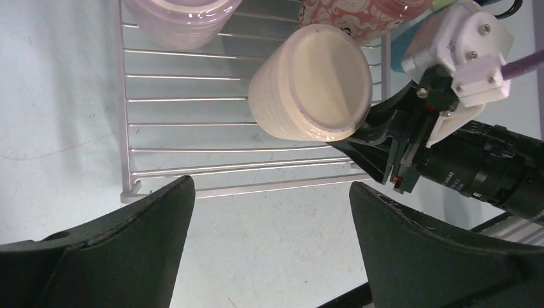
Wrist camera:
Would shifting the gripper to the right, as the camera sees it, shrink its sideways misalignment with the patterned pink cup at pixel 367,18?
Yes
Suppose the patterned pink cup at pixel 367,18 moved straight down the image without any sideways drift. Would it end up in the right half of the frame?
Yes
